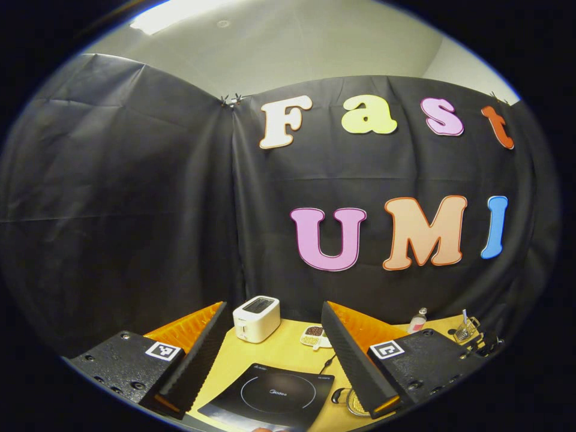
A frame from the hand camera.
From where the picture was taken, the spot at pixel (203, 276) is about 26.0 inches away.
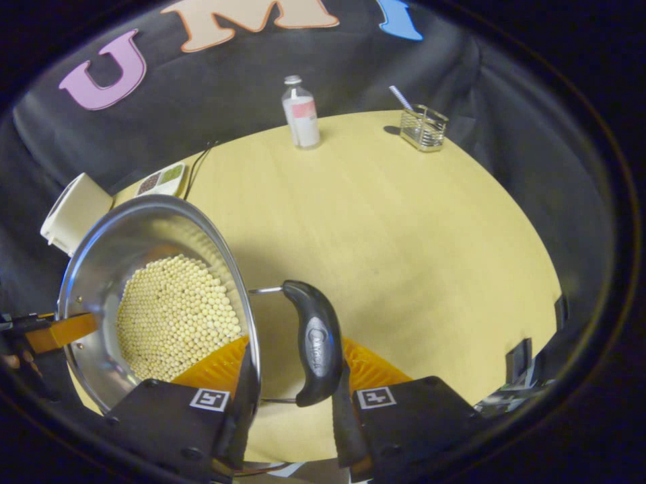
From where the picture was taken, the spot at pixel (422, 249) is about 8.6 inches away.
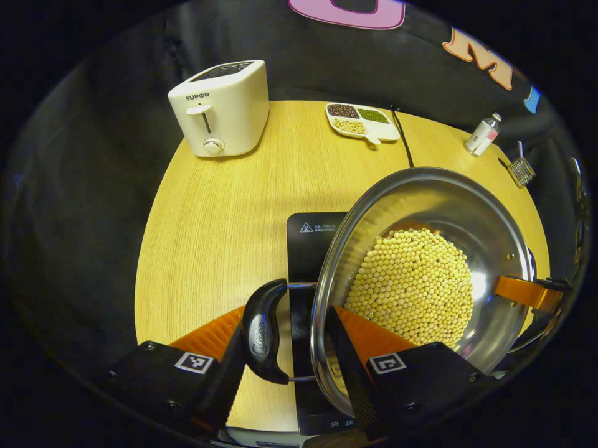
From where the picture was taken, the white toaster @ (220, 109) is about 8.3 inches away.
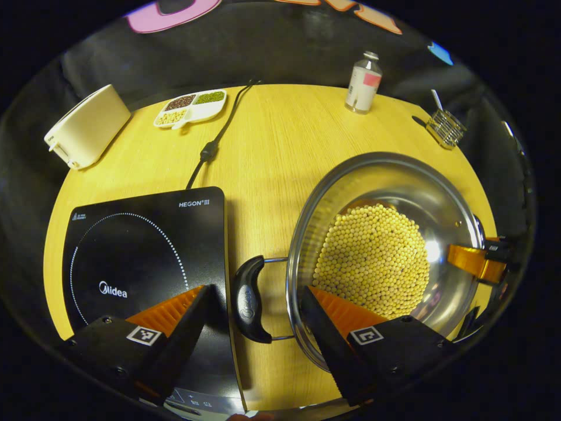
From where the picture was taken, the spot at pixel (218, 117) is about 12.6 inches away.
